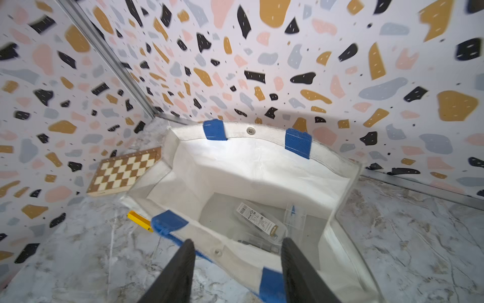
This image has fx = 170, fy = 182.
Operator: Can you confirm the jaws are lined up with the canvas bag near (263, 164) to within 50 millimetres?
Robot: no
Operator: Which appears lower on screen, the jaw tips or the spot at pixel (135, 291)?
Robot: the spot at pixel (135, 291)
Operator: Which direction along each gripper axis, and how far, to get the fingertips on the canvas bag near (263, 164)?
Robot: 46 millimetres right, 84 millimetres down, 223 millimetres forward
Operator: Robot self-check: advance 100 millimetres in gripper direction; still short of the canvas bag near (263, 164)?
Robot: yes
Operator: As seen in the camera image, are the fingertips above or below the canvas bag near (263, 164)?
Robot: below
